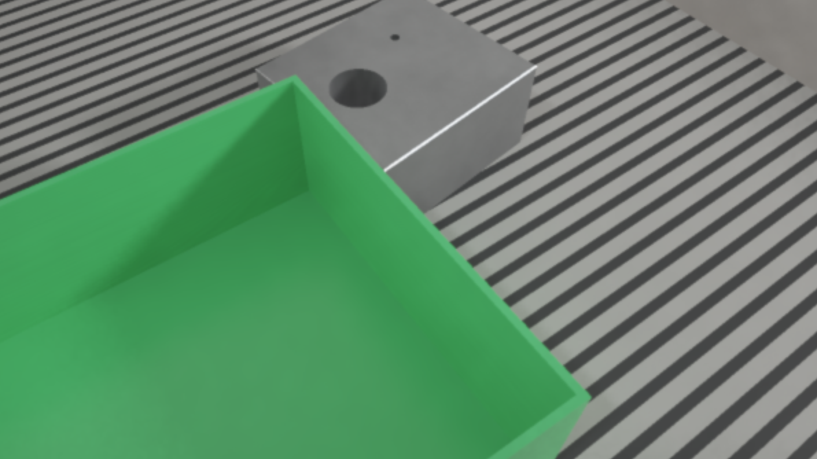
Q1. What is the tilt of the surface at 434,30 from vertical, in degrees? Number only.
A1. 90

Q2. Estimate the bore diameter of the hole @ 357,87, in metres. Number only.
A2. 0.036

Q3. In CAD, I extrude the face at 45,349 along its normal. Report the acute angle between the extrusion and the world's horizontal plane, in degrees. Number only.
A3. 90

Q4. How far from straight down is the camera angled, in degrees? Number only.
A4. 38

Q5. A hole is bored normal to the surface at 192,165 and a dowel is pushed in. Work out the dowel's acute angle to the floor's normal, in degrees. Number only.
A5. 90

